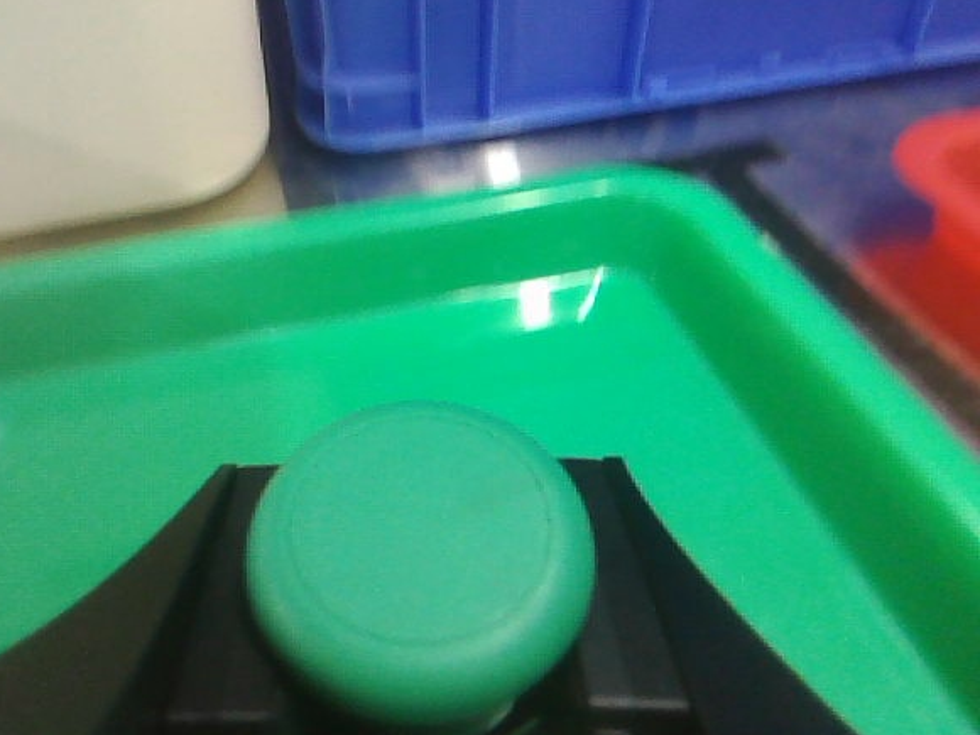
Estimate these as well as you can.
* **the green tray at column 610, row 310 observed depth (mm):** 273
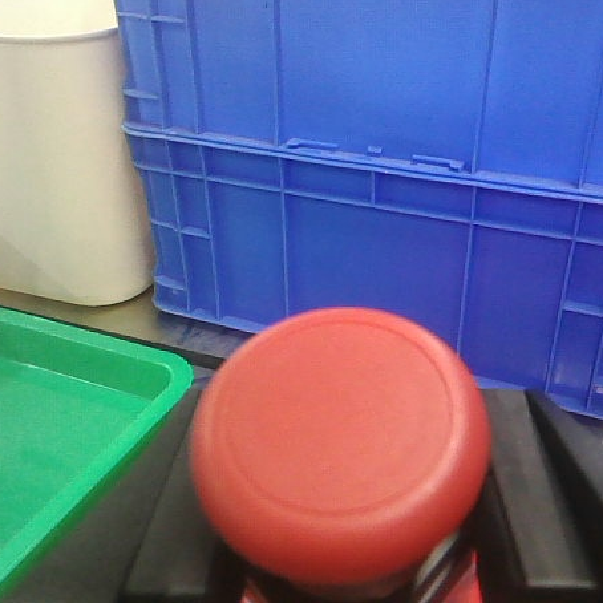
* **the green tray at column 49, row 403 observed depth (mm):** 469
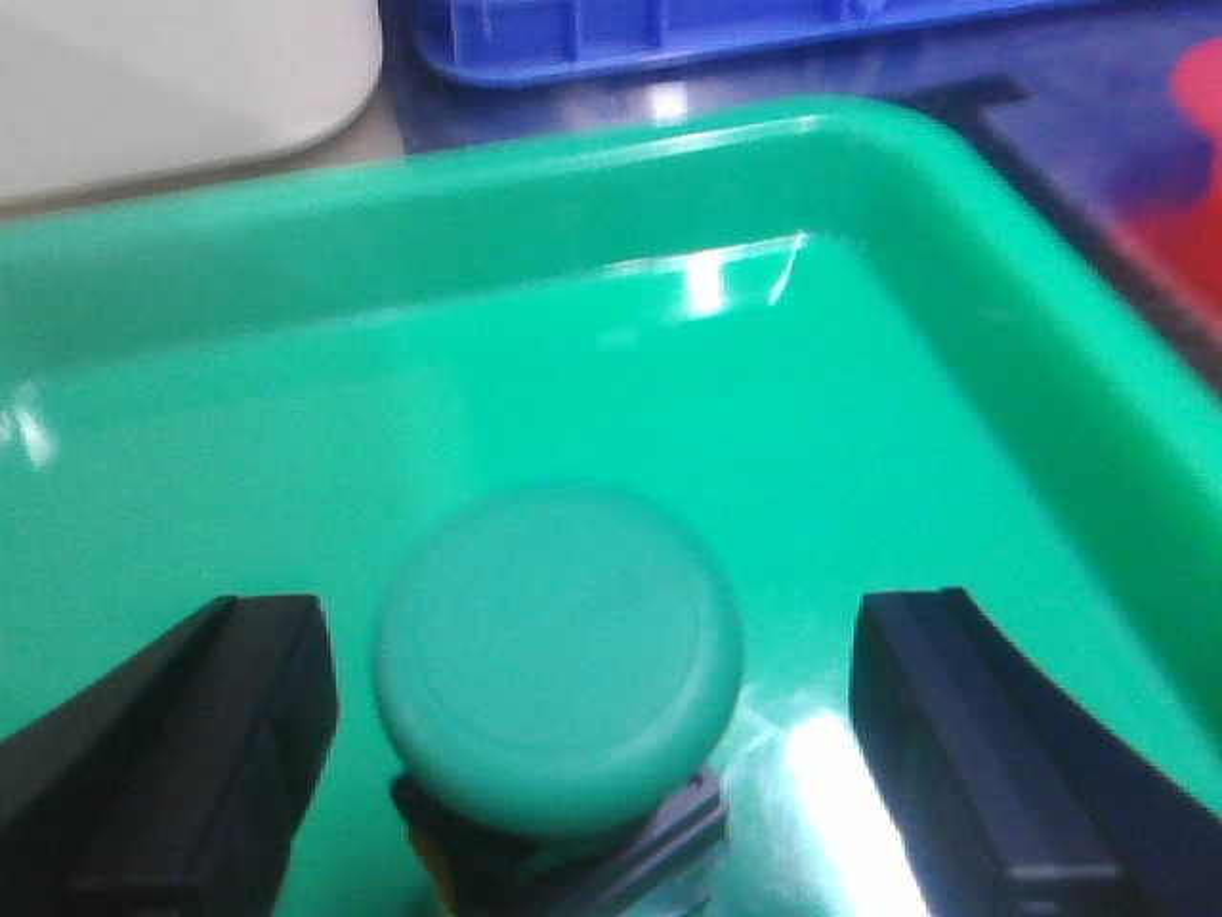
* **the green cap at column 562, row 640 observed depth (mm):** 96
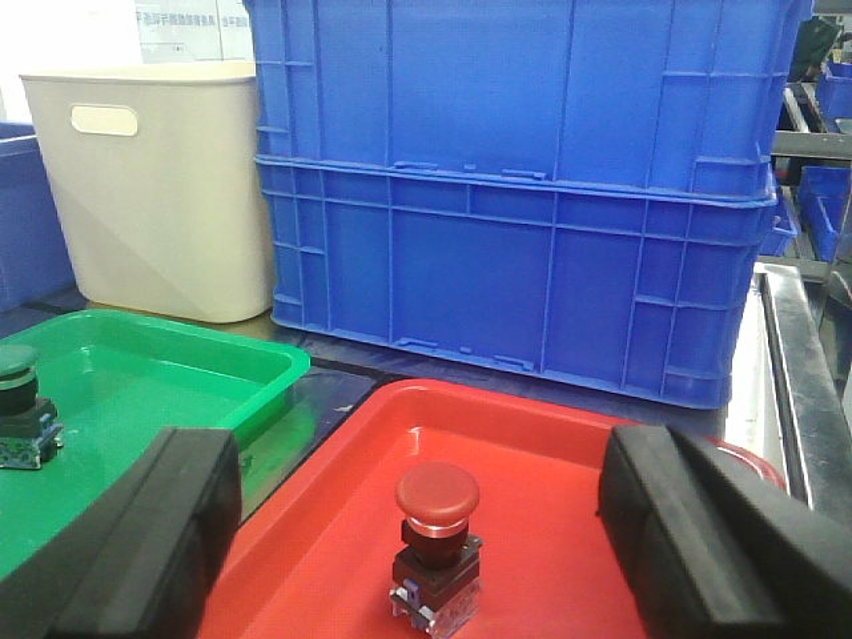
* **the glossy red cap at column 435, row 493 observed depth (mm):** 295
